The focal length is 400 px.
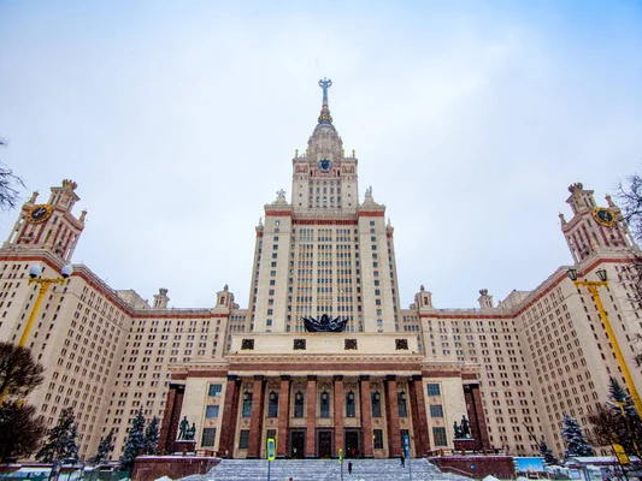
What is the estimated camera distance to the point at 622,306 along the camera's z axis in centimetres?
6799

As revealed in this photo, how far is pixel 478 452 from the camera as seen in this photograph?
43710 mm

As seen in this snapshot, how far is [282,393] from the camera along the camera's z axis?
50.5 metres

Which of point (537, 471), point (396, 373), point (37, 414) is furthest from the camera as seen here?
point (37, 414)

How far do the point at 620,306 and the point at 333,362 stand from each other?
5275cm

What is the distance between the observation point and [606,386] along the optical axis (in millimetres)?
68418

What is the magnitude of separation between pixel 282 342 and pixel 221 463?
16765 millimetres

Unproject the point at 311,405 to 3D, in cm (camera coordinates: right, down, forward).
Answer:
(-116, 2045, 4975)

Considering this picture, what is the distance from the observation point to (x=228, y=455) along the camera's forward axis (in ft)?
156

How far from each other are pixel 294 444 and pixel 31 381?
1250 inches

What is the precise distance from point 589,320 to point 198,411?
7108 cm

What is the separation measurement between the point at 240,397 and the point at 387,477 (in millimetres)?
23165

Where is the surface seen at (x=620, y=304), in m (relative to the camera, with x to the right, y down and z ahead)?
(51.66, 11.14, 68.12)

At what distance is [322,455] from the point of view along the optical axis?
50.2 m

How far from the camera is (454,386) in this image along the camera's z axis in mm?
53140

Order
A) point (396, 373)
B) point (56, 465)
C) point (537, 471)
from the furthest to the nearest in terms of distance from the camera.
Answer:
1. point (396, 373)
2. point (537, 471)
3. point (56, 465)

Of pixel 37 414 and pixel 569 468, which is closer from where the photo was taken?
pixel 569 468

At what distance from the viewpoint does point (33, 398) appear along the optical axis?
66.8m

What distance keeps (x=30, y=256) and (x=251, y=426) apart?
58.5 m

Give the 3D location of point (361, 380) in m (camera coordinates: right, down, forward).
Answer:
(5.22, 17.82, 51.00)

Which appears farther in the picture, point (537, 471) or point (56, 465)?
point (537, 471)

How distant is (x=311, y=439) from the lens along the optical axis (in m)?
48.0

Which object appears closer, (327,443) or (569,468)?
(569,468)
